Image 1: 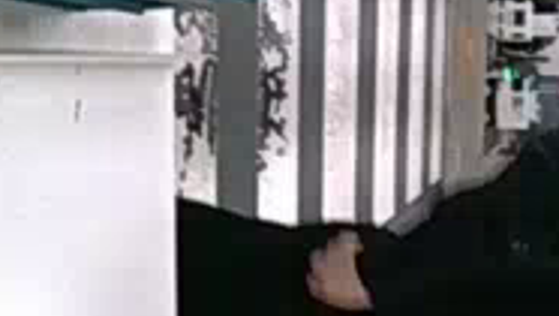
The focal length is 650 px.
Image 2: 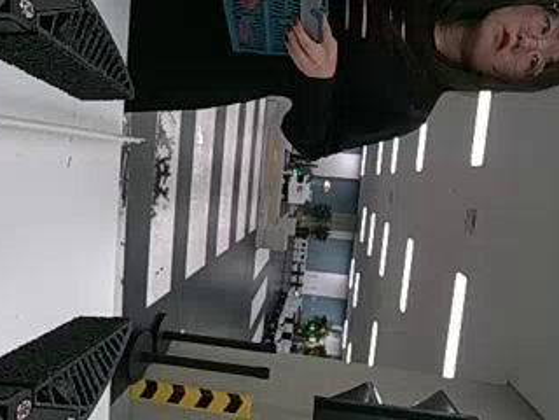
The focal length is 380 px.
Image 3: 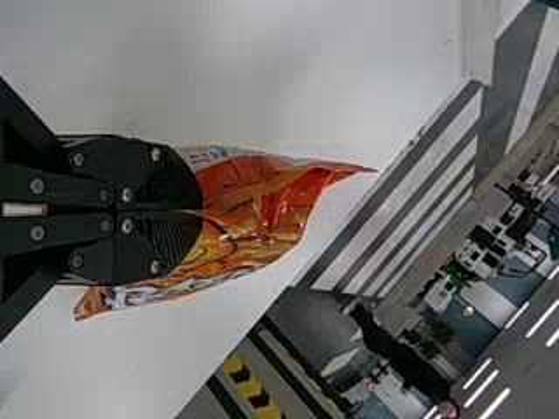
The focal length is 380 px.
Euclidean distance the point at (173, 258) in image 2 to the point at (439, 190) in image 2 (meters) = 3.80
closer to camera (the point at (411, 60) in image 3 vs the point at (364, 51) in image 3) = point at (364, 51) in image 3
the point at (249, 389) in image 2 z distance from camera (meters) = 2.64
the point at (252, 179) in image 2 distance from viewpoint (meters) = 5.87
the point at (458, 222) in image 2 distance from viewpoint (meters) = 4.39
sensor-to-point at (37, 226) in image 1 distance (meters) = 0.52
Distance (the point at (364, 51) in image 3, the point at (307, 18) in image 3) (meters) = 0.10
